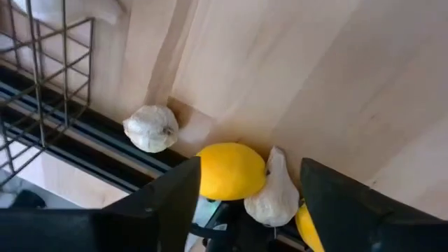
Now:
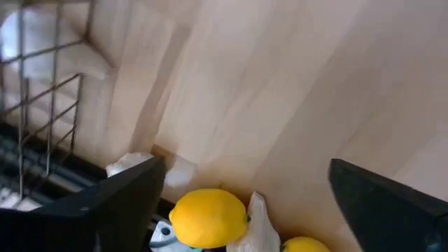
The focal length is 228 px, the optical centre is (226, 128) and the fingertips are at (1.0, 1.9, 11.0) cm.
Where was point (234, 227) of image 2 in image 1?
[252, 181]
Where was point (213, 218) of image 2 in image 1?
[231, 171]
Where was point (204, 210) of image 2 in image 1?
[222, 163]
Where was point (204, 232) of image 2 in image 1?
[223, 184]
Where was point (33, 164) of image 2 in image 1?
[48, 116]
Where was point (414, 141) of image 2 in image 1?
out of view
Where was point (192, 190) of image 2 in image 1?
[210, 143]
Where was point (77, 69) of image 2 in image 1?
[87, 12]
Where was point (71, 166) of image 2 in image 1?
[88, 120]
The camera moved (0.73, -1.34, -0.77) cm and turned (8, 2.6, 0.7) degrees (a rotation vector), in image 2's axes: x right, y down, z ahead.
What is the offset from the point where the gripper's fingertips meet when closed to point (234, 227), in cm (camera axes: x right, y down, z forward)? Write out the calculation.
In image 1: (252, 181)
Lens distortion: small, but the shift is too small to rely on once the turn is undone
Estimated depth ≈ 18.3 cm
Right of the camera ≈ 0.6 cm
Down from the camera ≈ 8.1 cm
Offset = (right, down, depth) − fingertips = (0.6, 8.1, 18.3) − (1.0, 1.9, 11.0) = (-0.4, 6.2, 7.3) cm
If I closed now, would that point be between the fingertips? no
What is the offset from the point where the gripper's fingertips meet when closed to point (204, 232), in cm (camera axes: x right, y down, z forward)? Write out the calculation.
In image 1: (223, 184)
Lens distortion: small
With the camera's turn undone = (223, 184) rotated by (-8, -2.6, -0.7) degrees = (213, 219)
Shift in y = 219 − 232 = -13 px
Pixels from centre = 219 − 128 = 91 px
Depth = (focal length × move down − pixels from centre × move ahead) ÷ shift = (228 × (-1.34) − 91 × (-0.77)) ÷ (-13) = (-305.52 − (-70.07)) ÷ (-13) = -235.45 ÷ (-13) = 18.1 cm
Right of the camera = (x − centre x) × depth ÷ focal length = (204 − 226) × 18.1 ÷ 228 = -1.7 cm
Down from the camera = (y − centre y) × depth ÷ focal length = (232 − 128) × 18.1 ÷ 228 = 8.3 cm
Offset = (right, down, depth) − fingertips = (-1.7, 8.3, 18.1) − (1.0, 1.9, 11.0) = (-2.7, 6.4, 7.1) cm
If I closed now, would that point be between the fingertips? no
